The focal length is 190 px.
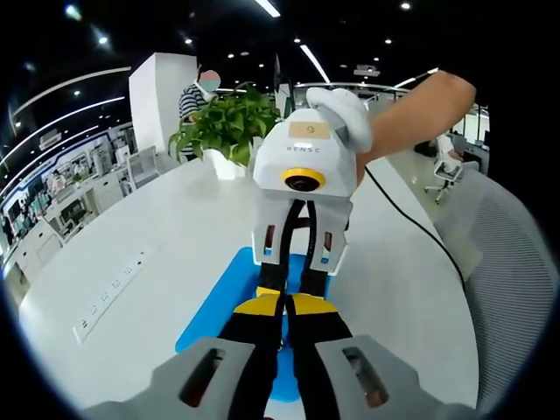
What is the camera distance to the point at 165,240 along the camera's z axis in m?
0.356

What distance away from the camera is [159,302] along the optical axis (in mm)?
213

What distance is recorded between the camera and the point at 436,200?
1.958 meters

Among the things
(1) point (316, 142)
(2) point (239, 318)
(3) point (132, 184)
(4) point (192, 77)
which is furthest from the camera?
(4) point (192, 77)

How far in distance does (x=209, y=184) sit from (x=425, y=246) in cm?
68.0

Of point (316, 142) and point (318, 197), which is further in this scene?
point (318, 197)

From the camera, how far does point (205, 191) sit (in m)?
0.584

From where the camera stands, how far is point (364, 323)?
0.176m

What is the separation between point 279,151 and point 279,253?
88 mm

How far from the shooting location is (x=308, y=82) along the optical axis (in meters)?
4.957

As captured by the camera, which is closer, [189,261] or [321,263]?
[321,263]

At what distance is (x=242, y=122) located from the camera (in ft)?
1.521

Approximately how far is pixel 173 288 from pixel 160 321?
0.216 feet

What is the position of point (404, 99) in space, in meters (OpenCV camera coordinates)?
(0.165, -0.151, 0.178)

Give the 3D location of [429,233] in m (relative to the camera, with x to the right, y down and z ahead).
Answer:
(0.302, 0.048, 0.294)

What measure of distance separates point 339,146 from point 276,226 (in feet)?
0.289

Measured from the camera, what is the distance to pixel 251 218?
16.12 inches
